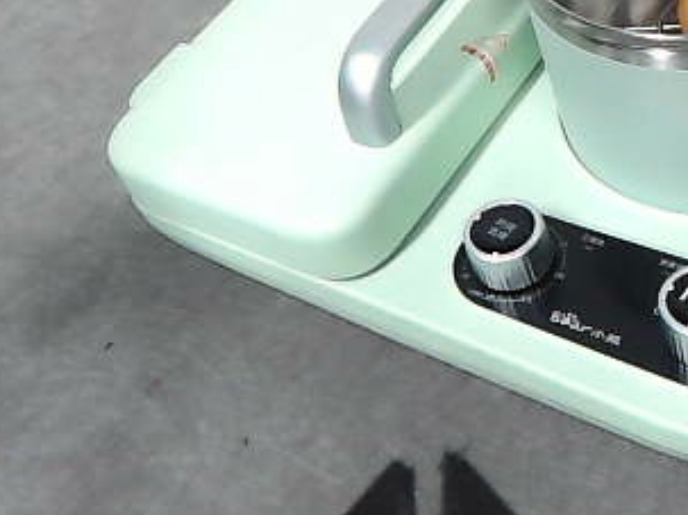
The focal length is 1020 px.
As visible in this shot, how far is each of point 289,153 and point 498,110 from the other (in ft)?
0.319

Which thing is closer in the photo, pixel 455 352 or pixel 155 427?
pixel 455 352

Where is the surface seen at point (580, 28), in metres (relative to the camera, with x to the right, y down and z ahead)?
(0.084, -0.082, 0.360)

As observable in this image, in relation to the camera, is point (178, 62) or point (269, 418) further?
point (178, 62)

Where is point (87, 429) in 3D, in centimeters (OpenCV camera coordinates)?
(-12.3, 8.3, 50.8)

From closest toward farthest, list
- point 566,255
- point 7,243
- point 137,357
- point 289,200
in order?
point 566,255 < point 289,200 < point 137,357 < point 7,243

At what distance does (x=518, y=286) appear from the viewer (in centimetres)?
39.8

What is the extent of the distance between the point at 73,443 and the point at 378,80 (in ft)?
0.764

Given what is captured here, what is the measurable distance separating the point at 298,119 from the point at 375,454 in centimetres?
15.4

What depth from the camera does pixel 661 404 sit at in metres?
0.352

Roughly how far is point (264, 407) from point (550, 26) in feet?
0.715

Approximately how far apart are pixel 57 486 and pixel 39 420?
0.140 ft

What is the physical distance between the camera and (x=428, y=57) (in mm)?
447

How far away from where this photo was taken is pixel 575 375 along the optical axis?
1.223 ft

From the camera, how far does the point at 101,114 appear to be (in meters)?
0.670

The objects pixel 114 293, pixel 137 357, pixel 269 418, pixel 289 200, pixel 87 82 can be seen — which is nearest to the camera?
pixel 289 200

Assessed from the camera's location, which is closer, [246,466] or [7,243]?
[246,466]

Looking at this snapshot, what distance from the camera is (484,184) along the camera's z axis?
0.448 meters

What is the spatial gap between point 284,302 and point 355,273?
0.088 meters

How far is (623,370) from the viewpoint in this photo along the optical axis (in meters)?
0.366

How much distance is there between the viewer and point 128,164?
0.493 meters

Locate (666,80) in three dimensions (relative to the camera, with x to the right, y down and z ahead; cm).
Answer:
(11.2, -6.2, 34.9)

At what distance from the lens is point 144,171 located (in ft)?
1.594
